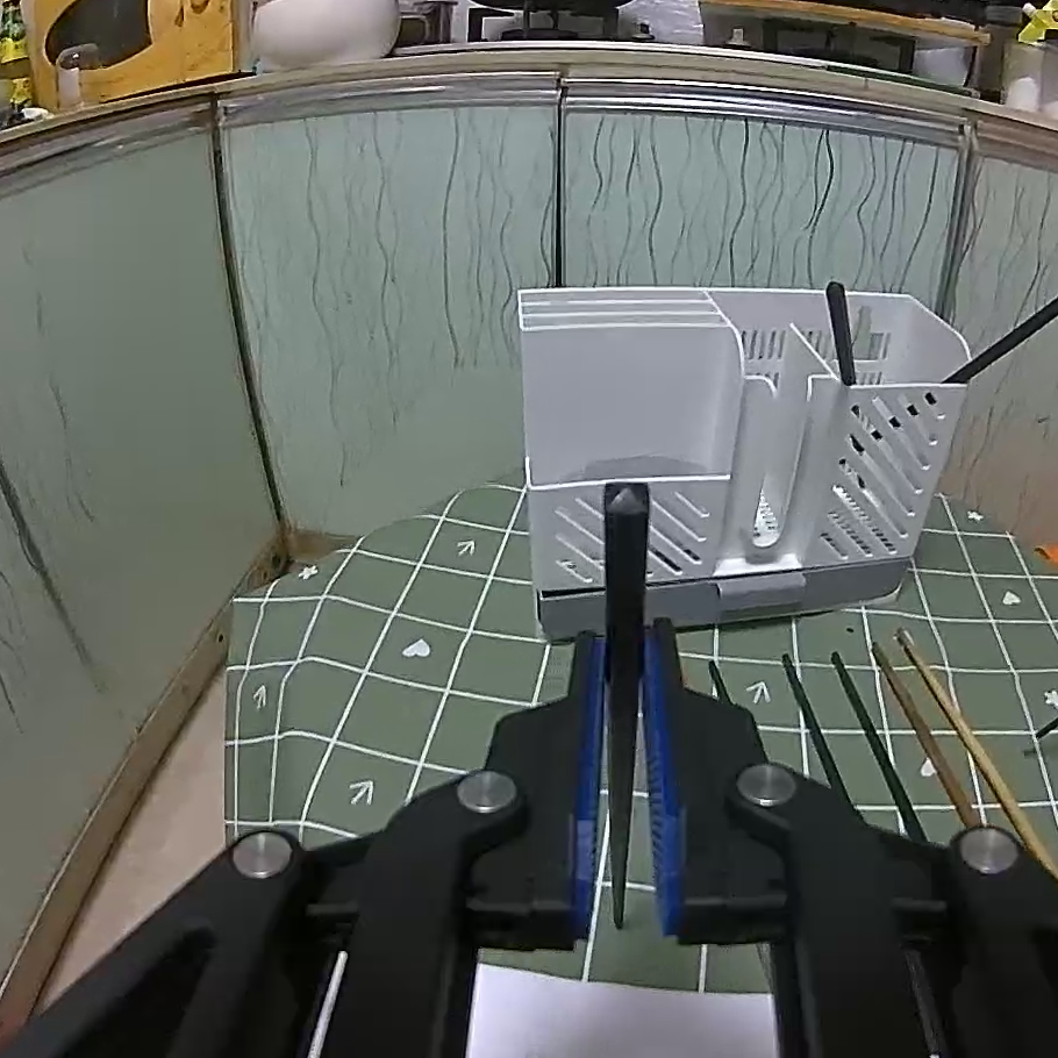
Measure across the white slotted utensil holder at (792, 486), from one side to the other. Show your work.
True span ≈ 18.8 cm
Edge pixels: (742, 290), (757, 616)
Span in pixels = √((757 - 742)² + (616 - 290)²) = 326 px
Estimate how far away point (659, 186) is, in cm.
73.5
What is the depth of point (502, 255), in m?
0.793
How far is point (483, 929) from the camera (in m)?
0.064
